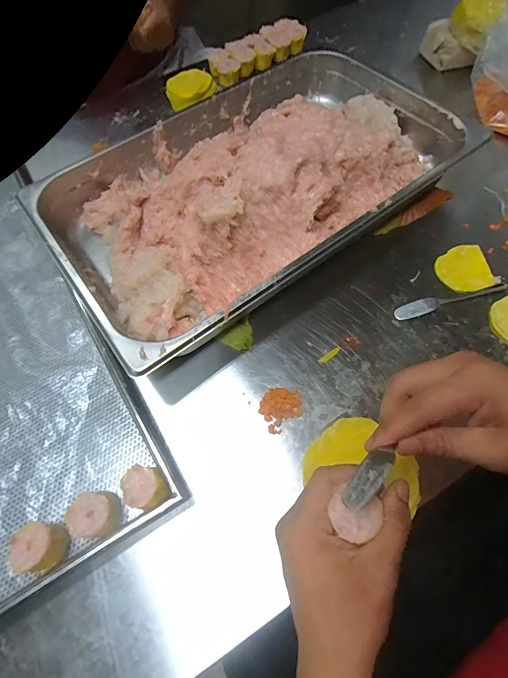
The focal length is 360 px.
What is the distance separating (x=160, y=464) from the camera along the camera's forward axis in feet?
1.144

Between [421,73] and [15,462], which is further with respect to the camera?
[421,73]

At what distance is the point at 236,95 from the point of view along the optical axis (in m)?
0.539

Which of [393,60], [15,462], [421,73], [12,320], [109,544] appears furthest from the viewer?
[393,60]

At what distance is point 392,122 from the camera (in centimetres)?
51.0

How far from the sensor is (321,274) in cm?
45.7

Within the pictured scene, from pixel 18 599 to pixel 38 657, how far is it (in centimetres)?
5.8

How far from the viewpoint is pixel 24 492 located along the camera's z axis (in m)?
0.363

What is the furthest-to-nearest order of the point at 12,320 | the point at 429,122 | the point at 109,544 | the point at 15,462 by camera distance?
the point at 429,122 → the point at 12,320 → the point at 15,462 → the point at 109,544

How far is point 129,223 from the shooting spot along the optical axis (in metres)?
0.469

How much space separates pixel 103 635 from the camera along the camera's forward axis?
0.311m

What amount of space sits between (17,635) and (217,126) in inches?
25.49

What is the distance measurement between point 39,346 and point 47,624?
275 mm

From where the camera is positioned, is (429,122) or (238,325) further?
(429,122)

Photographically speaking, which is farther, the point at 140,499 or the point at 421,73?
the point at 421,73

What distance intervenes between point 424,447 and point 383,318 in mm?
217

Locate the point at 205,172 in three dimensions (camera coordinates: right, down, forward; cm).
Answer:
(-5.8, -19.9, 43.1)

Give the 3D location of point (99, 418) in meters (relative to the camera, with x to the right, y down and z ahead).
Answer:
(-0.168, 0.087, 0.392)

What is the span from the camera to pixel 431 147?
0.547 m

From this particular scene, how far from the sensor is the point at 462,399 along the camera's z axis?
225 mm

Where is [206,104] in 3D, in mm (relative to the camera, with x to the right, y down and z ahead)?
(-70, -342, 528)

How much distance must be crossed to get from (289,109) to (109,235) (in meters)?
0.290

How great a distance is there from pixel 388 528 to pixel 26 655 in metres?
0.328
